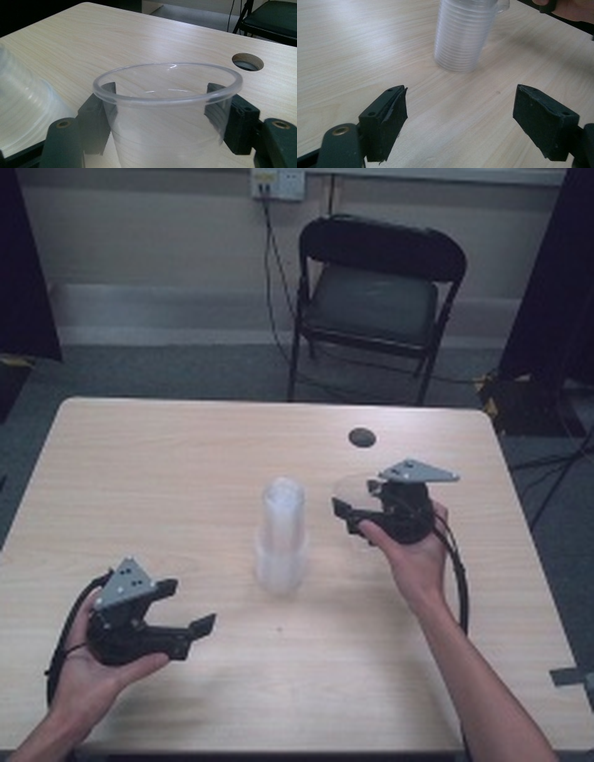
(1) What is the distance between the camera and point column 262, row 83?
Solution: around 23.2 cm
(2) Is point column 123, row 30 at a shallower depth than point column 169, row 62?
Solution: nope
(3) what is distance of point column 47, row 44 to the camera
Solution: around 36.0 cm
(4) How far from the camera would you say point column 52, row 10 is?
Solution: around 75.6 cm
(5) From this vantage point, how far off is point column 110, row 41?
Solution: around 34.6 cm
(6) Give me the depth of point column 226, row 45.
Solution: around 30.7 cm
